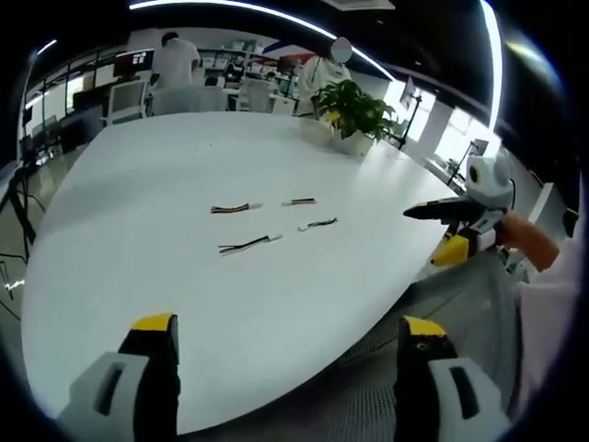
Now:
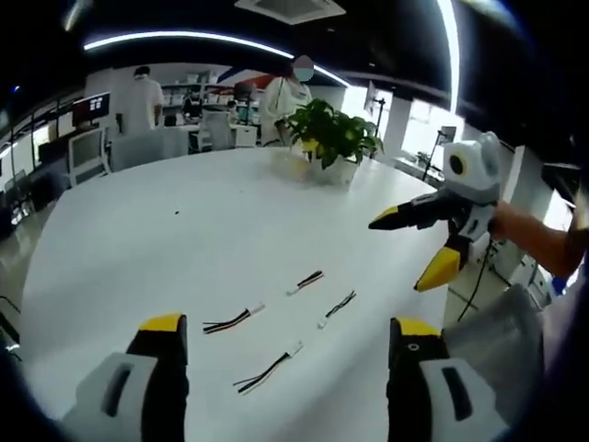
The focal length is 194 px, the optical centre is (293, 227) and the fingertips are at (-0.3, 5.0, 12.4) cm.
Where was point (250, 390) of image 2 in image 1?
[230, 254]
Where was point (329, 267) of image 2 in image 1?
[323, 200]
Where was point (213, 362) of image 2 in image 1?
[209, 230]
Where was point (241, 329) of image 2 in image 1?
[239, 215]
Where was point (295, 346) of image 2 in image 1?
[276, 235]
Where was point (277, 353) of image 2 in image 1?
[260, 235]
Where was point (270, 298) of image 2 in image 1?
[268, 203]
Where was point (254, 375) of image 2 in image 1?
[237, 244]
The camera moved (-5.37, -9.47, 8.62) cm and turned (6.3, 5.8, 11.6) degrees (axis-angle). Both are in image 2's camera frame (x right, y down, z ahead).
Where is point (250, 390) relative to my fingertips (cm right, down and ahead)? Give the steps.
Same point in image 1: (230, 254)
Lens distortion: too large to triangulate
Depth by eye ≈ 15.1 cm
Right of the camera ≈ -4.6 cm
Down from the camera ≈ 17.8 cm
From the fingertips = (right, down, depth) − fingertips = (-4.6, 17.8, 15.1) − (-0.3, 5.0, 12.4) = (-4.3, 12.8, 2.7) cm
Between the fingers? no
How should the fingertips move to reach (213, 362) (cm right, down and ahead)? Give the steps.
Same point in image 1: (209, 230)
Lens distortion: too large to triangulate
Depth by eye ≈ 17.0 cm
Right of the camera ≈ -9.3 cm
Down from the camera ≈ 15.6 cm
From the fingertips = (right, down, depth) − fingertips = (-9.3, 15.6, 17.0) − (-0.3, 5.0, 12.4) = (-9.0, 10.6, 4.6) cm
Between the fingers? no
